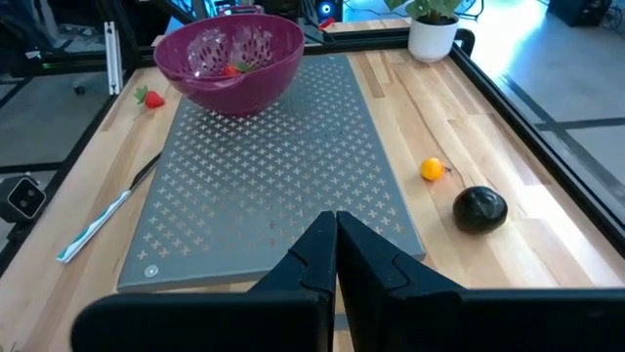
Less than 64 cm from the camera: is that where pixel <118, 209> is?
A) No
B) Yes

B

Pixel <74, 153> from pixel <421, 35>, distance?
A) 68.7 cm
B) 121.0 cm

A

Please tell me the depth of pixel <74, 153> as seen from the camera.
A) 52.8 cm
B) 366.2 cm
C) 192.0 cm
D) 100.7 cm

A

